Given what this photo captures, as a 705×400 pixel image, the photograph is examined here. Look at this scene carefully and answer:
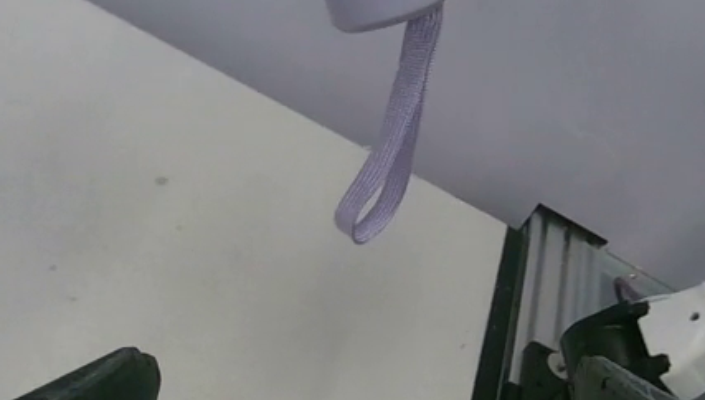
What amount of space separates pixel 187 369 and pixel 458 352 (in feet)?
0.786

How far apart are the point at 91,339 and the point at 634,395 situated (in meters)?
0.455

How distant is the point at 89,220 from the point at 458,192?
420 millimetres

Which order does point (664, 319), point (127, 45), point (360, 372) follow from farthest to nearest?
point (127, 45), point (360, 372), point (664, 319)

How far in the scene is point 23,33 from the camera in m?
0.696

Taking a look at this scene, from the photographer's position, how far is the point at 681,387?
461 mm

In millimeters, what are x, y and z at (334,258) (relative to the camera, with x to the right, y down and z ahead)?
(-16, 54, 643)

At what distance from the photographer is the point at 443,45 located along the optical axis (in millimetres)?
738

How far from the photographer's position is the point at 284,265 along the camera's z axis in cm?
61.5

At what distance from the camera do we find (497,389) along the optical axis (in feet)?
1.988

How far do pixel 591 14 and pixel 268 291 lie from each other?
39.4cm

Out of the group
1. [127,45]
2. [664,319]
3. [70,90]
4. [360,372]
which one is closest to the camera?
[664,319]

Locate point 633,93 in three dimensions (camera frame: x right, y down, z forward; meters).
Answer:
(0.277, -0.104, 0.708)

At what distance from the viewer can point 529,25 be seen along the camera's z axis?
70.2 cm

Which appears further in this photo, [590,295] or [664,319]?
[590,295]

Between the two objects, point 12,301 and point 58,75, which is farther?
point 58,75

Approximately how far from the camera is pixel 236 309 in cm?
56.2

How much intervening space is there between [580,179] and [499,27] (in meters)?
0.190

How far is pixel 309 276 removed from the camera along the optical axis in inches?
24.23

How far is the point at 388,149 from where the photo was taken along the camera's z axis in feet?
0.677

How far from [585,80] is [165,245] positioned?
1.416 feet

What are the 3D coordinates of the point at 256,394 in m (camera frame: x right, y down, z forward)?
(-0.070, 0.143, 0.515)

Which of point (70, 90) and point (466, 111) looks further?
point (466, 111)
